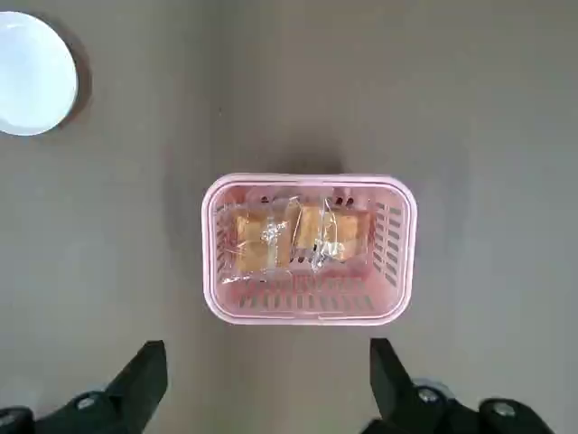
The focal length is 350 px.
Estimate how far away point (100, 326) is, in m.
0.630
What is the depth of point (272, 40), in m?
0.550
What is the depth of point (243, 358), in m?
0.636
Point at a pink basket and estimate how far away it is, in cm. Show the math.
Pixel: (309, 320)
Opposite edges: (203, 248), (414, 251)
Span in pixels = √((414 − 203)² + (251 − 248)²) = 211 px
Real span ≈ 26.7 cm
Depth = focal length × real span / span in pixels = 350 × 26.7 / 211 = 44.3 cm
